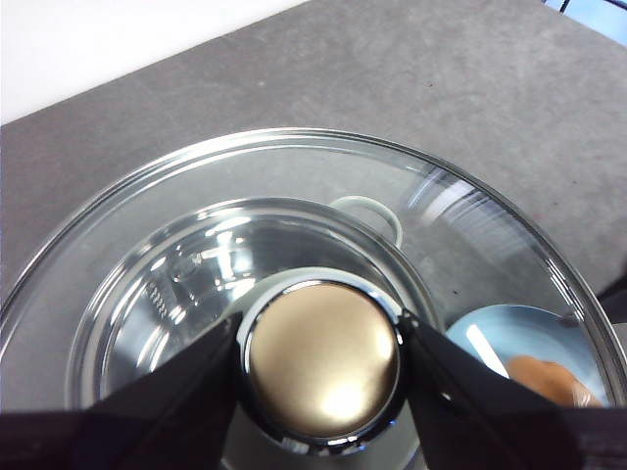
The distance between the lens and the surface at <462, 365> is 4 inches.
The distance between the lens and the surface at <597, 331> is 7 inches.
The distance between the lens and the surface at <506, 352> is 17 inches.
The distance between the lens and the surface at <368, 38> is 29 inches.
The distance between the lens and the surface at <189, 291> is 8 inches.
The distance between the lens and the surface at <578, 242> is 21 inches.
